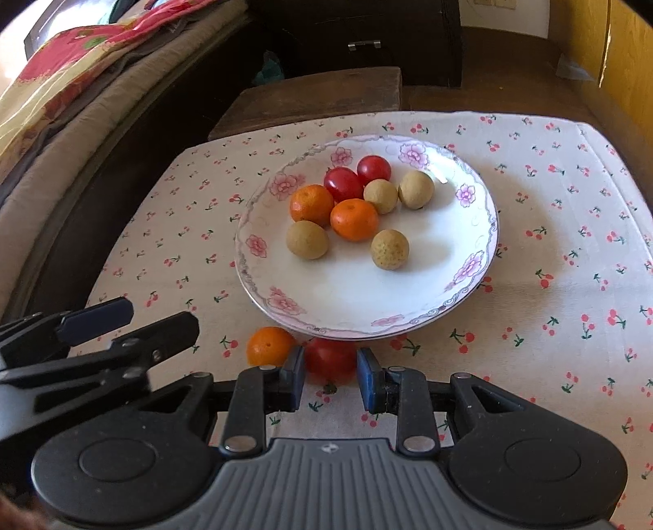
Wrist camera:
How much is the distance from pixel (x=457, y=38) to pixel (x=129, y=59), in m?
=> Around 0.796 metres, point to point.
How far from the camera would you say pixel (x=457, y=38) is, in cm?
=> Around 57.8 centimetres.
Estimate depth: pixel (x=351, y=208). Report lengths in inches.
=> Estimated at 8.2 inches.
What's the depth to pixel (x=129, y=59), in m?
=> It's about 0.318 metres away.
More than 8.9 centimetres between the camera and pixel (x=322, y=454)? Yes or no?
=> No
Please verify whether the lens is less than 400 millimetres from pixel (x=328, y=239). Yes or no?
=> Yes
